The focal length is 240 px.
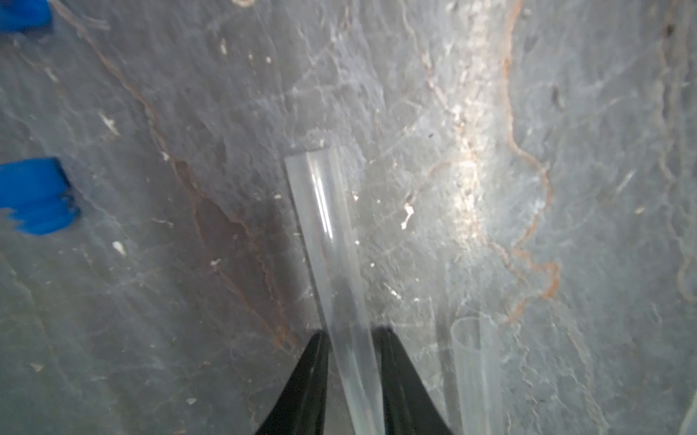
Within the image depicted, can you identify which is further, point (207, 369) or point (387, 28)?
point (207, 369)

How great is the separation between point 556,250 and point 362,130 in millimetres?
75

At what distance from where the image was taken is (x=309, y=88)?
70 mm

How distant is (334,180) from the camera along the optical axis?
0.254 ft

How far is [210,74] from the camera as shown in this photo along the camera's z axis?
0.070 metres

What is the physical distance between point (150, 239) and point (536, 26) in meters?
0.134

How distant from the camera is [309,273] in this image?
0.285 feet

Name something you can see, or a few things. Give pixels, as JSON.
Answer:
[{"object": "clear test tube", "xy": [325, 226]}]

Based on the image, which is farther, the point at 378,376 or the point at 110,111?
the point at 378,376

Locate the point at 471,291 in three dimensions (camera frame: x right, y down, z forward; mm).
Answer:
(42, 27, 87)

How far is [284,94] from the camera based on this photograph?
0.071m

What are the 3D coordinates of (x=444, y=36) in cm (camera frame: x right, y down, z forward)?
(2.5, -4.4, 6.6)

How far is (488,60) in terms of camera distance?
0.067 meters

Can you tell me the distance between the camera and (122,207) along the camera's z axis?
3.22 inches

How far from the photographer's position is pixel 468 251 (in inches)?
3.27

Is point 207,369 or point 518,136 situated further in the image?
point 207,369

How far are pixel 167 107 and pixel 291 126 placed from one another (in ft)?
0.123

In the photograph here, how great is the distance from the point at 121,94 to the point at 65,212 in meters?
0.042
